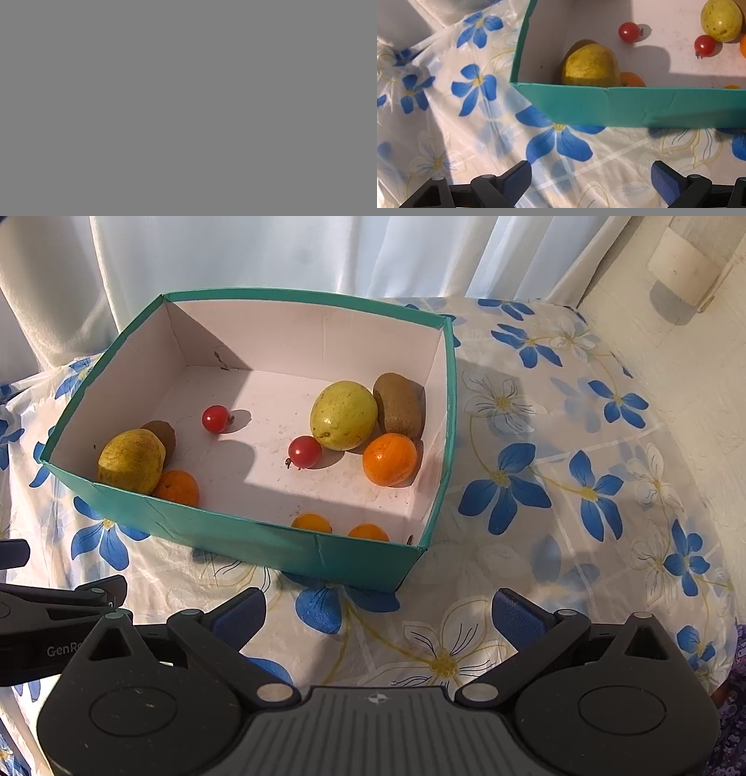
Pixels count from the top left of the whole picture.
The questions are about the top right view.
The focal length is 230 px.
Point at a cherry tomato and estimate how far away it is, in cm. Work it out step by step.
Location: (629, 31)
Edges: (621, 24), (637, 40)
Apparent span = √((637 - 621)² + (40 - 24)²) = 23 px
Real span ≈ 2.7 cm
Distance from the camera = focal length · real span / apparent span = 230 · 2.7 / 23 = 27.0 cm
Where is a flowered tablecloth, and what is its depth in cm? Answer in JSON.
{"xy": [445, 96], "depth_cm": 32.6}
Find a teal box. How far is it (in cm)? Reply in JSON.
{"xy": [651, 108], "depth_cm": 18.4}
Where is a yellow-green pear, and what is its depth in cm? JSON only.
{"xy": [590, 65], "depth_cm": 19.7}
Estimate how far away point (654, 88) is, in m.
0.15
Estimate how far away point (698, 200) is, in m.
0.07
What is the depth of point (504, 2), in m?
0.35
